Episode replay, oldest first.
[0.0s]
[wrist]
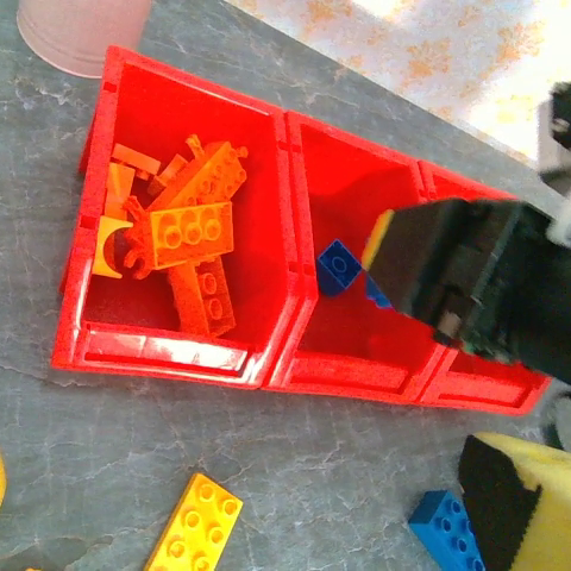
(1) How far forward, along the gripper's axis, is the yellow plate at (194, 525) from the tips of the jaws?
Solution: 9.9 cm
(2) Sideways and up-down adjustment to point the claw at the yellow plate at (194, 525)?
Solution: Left 1.8 cm and down 15.2 cm
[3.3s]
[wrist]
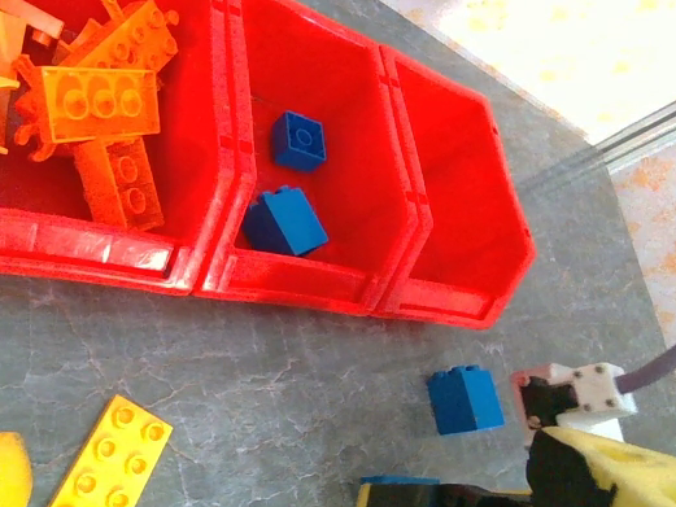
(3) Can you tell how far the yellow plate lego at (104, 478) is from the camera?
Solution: 22.0 cm
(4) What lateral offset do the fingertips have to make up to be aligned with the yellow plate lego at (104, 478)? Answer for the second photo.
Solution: Left 7.4 cm
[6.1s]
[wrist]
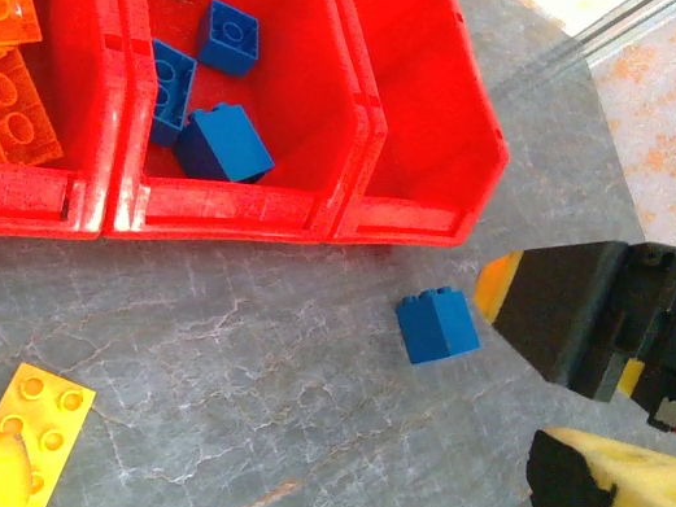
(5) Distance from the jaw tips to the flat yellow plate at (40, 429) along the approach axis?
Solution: 7.8 cm
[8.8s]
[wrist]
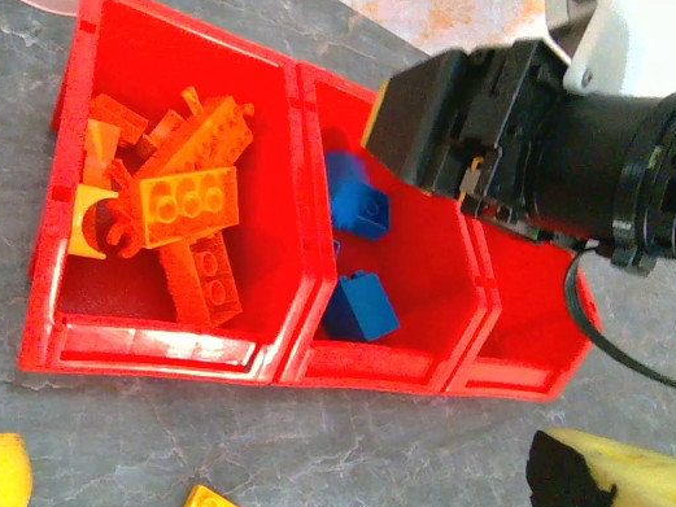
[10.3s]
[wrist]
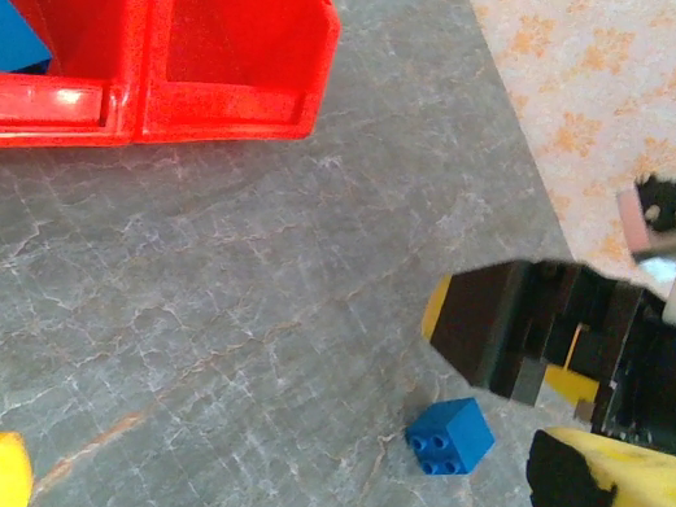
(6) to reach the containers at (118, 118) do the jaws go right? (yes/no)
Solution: No
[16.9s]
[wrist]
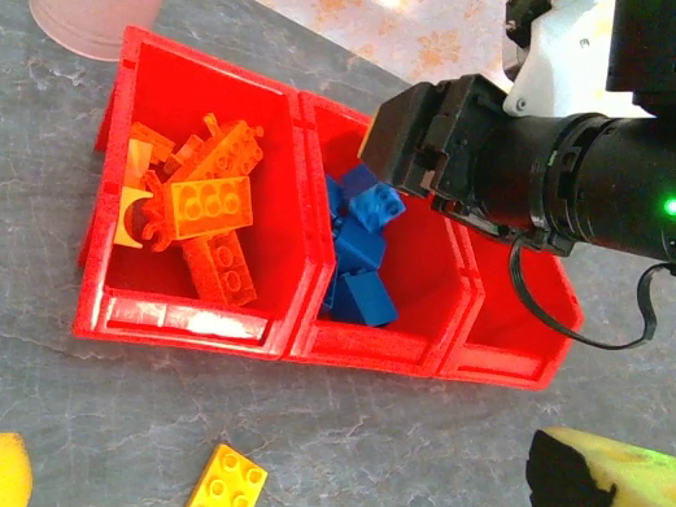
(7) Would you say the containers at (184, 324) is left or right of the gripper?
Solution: Left
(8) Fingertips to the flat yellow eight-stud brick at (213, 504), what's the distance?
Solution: 19.7 cm
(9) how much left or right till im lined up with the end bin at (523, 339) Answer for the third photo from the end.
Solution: Right 19.3 cm
